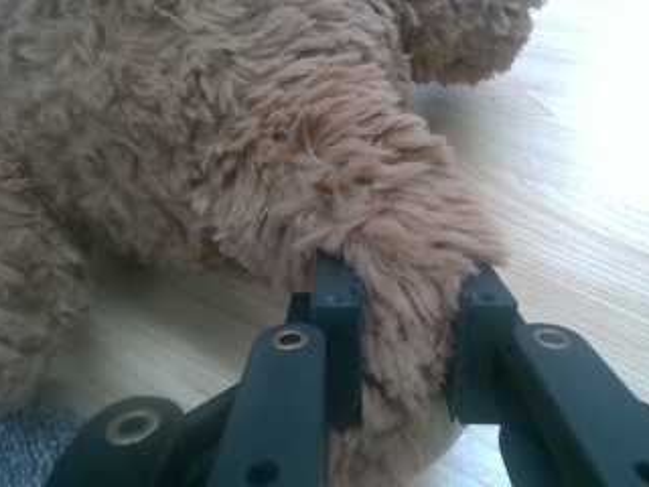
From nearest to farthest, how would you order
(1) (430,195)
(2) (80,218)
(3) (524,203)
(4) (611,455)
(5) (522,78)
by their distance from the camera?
(4) (611,455)
(1) (430,195)
(2) (80,218)
(3) (524,203)
(5) (522,78)

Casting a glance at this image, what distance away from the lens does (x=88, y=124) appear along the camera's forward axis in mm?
109

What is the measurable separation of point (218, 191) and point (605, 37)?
10.44 inches

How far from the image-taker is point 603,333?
0.477 feet

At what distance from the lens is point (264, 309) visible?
0.168 meters

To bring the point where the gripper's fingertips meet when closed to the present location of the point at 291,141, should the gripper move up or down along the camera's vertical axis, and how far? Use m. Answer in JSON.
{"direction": "up", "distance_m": 0.028}

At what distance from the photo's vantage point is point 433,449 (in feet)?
0.280

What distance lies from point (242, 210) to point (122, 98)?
3.7cm

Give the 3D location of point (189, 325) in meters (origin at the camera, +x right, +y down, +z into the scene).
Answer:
(-0.050, 0.030, 0.167)

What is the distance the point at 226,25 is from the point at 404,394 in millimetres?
86

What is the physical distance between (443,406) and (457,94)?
7.54 inches

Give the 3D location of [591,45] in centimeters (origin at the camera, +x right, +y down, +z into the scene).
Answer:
(15.6, -11.6, 24.5)

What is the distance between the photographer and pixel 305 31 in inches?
3.95

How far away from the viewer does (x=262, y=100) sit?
97 millimetres

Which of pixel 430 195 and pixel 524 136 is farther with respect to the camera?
pixel 524 136

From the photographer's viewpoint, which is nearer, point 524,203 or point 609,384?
point 609,384

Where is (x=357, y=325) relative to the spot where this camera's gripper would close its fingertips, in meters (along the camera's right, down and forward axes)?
(-0.011, 0.008, -0.036)

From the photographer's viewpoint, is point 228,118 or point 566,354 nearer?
point 566,354

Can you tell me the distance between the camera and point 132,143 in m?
0.108

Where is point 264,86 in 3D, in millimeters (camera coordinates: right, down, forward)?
(-13, -34, 97)

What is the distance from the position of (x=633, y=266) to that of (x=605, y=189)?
4.0 cm

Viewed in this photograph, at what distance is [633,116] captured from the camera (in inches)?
8.13

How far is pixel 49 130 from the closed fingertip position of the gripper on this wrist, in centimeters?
9.4

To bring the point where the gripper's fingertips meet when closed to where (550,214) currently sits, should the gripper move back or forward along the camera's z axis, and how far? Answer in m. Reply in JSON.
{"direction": "forward", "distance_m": 0.066}

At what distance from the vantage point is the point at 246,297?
172 millimetres

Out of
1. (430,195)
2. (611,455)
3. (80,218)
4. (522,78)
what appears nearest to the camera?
(611,455)

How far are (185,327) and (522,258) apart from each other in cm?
13.1
